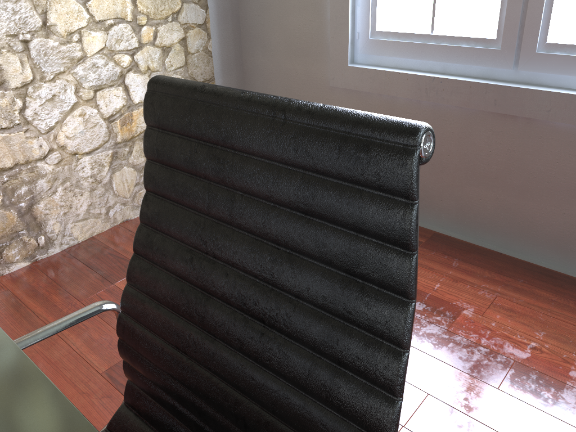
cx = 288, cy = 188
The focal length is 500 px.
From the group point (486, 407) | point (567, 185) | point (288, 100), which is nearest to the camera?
point (288, 100)

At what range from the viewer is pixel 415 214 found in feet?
1.55

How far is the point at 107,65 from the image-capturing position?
7.21 ft

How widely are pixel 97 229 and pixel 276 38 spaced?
132 centimetres

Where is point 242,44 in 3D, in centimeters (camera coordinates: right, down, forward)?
(-25, -80, 278)

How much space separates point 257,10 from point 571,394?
2.17 metres

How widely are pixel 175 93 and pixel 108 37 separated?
1.72 metres

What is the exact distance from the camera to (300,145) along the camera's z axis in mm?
534

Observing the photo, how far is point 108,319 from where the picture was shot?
1806mm

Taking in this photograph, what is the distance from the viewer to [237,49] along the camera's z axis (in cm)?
277

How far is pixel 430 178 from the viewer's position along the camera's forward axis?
228cm

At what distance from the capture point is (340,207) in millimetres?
519

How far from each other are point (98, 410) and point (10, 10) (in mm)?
1454

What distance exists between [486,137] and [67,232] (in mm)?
1868

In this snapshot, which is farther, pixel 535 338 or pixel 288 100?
pixel 535 338

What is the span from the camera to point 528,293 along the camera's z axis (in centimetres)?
185

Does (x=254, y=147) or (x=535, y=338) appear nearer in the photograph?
(x=254, y=147)

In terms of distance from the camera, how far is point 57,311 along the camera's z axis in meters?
1.86

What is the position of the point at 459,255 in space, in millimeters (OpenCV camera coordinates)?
(721, 284, 2095)

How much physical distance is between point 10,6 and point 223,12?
3.52 ft

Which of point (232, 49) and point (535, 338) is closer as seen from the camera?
point (535, 338)

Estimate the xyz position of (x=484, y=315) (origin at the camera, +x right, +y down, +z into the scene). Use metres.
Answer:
(0.69, 0.45, 1.75)

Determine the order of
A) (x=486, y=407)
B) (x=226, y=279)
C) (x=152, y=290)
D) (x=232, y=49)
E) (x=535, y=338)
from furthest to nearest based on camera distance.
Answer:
(x=232, y=49)
(x=535, y=338)
(x=486, y=407)
(x=152, y=290)
(x=226, y=279)
